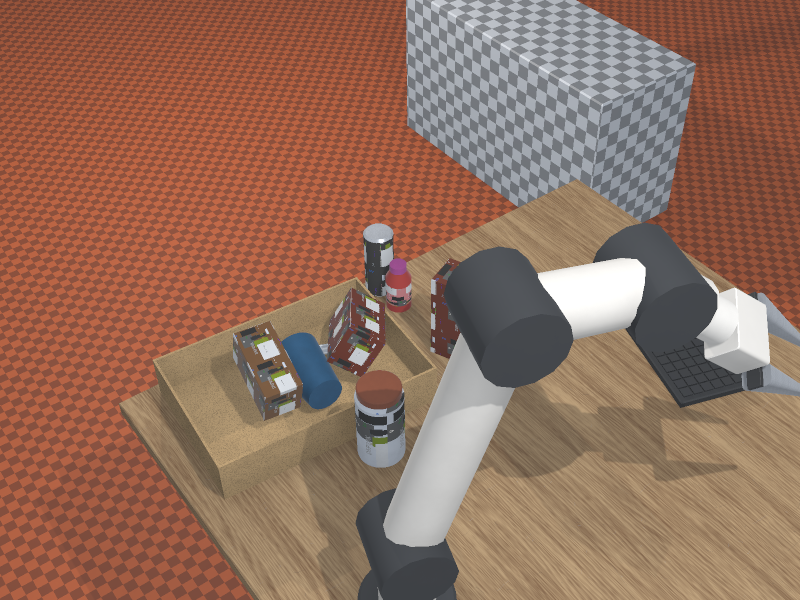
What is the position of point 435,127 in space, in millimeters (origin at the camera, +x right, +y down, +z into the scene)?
(114, -554, 3339)

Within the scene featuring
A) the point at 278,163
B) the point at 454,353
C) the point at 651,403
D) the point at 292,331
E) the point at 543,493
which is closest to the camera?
the point at 454,353

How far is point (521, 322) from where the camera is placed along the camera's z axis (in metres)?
1.027

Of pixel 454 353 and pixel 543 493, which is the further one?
pixel 543 493

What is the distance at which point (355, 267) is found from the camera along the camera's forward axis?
2.954 metres

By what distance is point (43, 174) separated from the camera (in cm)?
330.9

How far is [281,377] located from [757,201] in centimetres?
205.2

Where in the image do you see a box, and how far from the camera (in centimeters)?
(356, 332), 165.5 centimeters

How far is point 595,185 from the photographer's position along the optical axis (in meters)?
2.818

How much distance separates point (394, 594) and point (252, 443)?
0.447 m

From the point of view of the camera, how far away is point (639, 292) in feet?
3.721

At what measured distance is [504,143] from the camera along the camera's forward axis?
306.3 cm

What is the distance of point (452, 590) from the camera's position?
55.43 inches

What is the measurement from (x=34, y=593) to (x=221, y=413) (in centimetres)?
82.1

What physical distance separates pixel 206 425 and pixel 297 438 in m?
0.184

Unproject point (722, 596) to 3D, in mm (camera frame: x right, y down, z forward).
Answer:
(445, 409, 1435)

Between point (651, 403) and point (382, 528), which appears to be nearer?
point (382, 528)

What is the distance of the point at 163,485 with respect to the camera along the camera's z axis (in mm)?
2397

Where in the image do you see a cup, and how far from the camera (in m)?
(313, 370), 1.653 m
